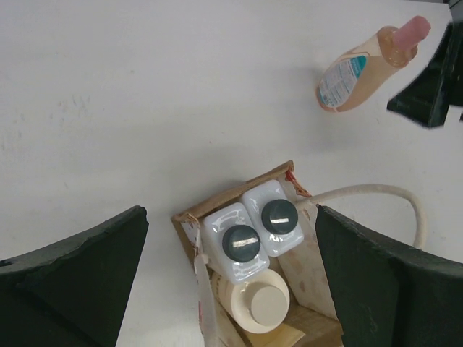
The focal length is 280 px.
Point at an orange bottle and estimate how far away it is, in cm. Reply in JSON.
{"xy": [354, 69], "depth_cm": 43.2}
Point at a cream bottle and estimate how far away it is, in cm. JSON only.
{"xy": [267, 304], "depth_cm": 28.8}
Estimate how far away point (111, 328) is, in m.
0.106
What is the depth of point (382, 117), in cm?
56.4
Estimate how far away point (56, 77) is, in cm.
42.1
